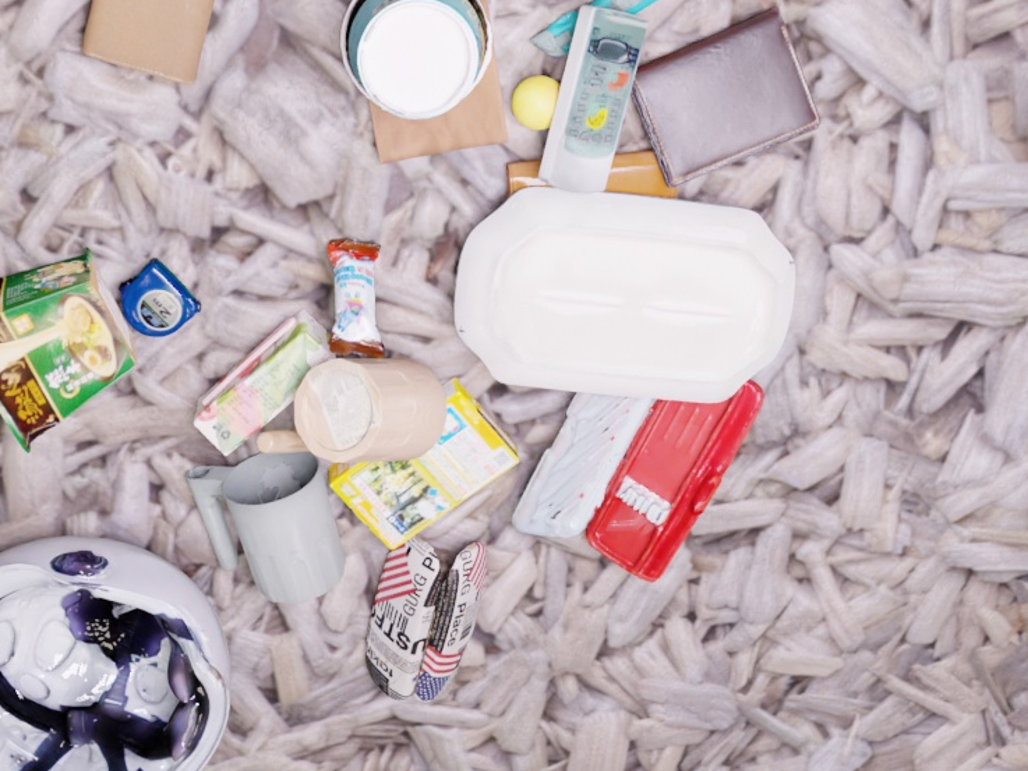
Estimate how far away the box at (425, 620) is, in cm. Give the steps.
Edge pixels: (426, 543), (395, 699)
Actual span ≈ 14.2 cm
Span in pixels = √((426 - 395)² + (699 - 543)²) = 159 px
Focal length ≈ 1280 px
Distance from the camera = focal length · actual span / span in pixels = 1280 · 14.2 / 159 = 114.3 cm
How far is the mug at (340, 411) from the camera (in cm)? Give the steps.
Edge pixels: (259, 434), (441, 434)
Actual span ≈ 14.3 cm
Span in pixels = 441 - 259 = 182 px
Distance from the camera = focal length · actual span / span in pixels = 1280 · 14.3 / 182 = 100.6 cm
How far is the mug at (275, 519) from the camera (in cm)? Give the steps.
Edge pixels: (194, 498), (336, 499)
Actual span ≈ 12.0 cm
Span in pixels = √((336 - 194)² + (499 - 498)²) = 142 px
Distance from the camera = focal length · actual span / span in pixels = 1280 · 12.0 / 142 = 108.2 cm
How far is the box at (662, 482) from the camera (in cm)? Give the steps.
Edge pixels: (756, 382), (639, 579)
Actual span ≈ 19.1 cm
Span in pixels = √((756 - 639)² + (579 - 382)²) = 229 px
Distance from the camera = focal length · actual span / span in pixels = 1280 · 19.1 / 229 = 106.8 cm
